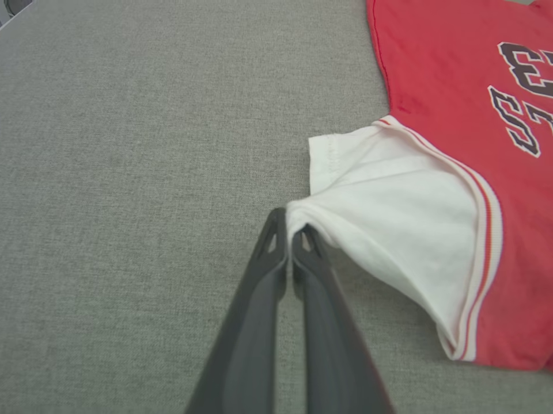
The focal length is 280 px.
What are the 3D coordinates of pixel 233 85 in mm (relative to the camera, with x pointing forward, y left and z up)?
(214, 33, 94)

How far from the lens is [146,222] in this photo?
0.163 m

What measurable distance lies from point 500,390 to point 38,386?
23.2 cm

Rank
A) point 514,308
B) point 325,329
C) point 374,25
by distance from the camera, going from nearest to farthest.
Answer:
point 325,329 < point 514,308 < point 374,25

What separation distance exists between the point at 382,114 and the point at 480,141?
72mm

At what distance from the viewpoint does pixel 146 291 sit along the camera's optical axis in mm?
149

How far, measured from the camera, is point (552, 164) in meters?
0.192

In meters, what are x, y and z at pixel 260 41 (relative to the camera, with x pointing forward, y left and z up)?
(0.244, 0.014, 0.148)

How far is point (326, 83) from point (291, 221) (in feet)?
0.548

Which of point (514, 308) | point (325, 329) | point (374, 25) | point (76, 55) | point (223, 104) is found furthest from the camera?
point (374, 25)

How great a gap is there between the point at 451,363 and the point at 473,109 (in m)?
0.184

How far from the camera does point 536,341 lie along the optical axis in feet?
0.469

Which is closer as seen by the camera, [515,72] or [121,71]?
[121,71]

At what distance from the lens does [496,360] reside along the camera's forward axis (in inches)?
5.59

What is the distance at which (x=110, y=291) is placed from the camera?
14.8 centimetres

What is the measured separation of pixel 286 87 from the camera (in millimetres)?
215

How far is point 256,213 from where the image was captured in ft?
0.551

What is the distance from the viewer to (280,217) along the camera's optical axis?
9.6cm

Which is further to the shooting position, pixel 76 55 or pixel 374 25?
pixel 374 25

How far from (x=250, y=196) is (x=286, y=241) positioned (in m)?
0.089

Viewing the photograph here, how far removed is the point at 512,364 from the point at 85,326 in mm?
222

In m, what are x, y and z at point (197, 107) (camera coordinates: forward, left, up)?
(0.202, 0.058, 0.073)

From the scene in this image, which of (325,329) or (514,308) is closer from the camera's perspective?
(325,329)
